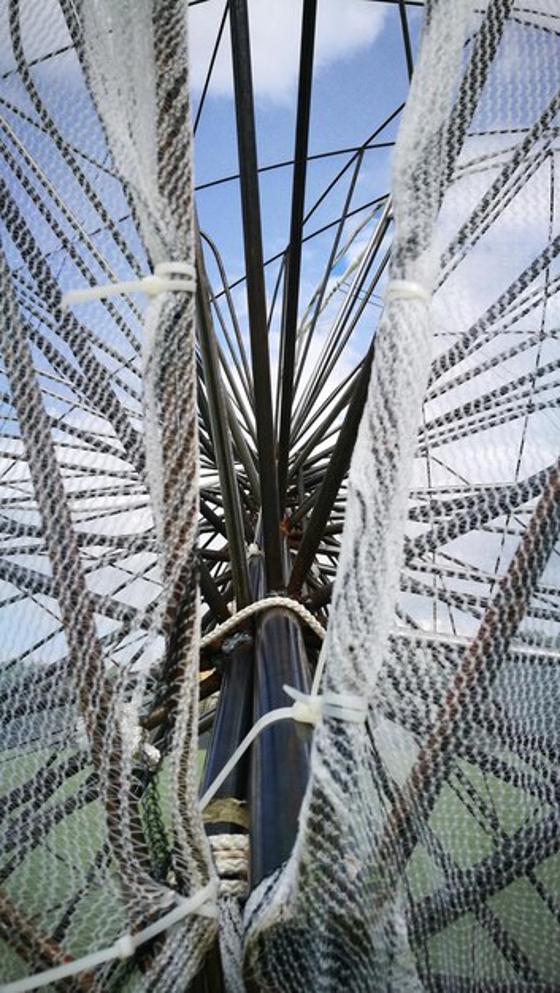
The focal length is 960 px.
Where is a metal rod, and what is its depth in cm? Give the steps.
Location: (222, 437)
Edge pixels: (197, 237), (245, 605)
Size in pixels = √((245 − 197)² + (605 − 237)²) = 371 px
True size ≈ 39.0 cm
Depth = focal length × true size / size in pixels = 960 × 39.0 / 371 = 100.9 cm
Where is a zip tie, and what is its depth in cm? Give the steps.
Location: (140, 284)
Edge pixels: (62, 299), (195, 273)
Size in pixels = √((195 − 62)² + (299 − 273)²) = 136 px
True size ≈ 9.2 cm
Depth = focal length × true size / size in pixels = 960 × 9.2 / 136 = 64.9 cm
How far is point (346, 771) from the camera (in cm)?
60.6
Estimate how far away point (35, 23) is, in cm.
84.1
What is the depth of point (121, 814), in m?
0.640
